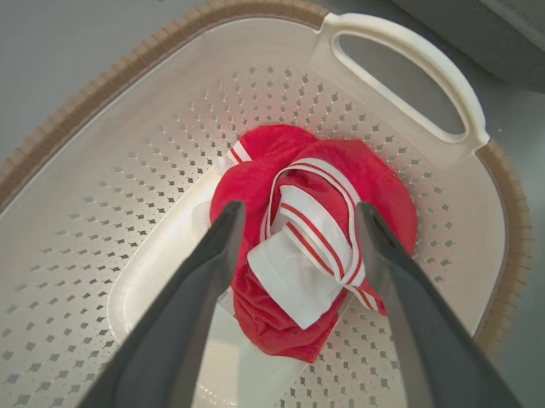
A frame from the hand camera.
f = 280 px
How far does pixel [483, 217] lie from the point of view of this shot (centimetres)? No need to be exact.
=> Roughly 16 centimetres.
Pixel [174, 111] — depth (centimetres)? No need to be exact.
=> Roughly 18 centimetres.
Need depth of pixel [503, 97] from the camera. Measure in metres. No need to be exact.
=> Approximately 0.33 metres.
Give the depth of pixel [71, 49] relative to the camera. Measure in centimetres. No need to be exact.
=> It's roughly 31 centimetres from the lens.
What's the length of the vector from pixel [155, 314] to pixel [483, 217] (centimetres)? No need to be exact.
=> It's about 19 centimetres.
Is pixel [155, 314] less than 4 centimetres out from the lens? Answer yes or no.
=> no
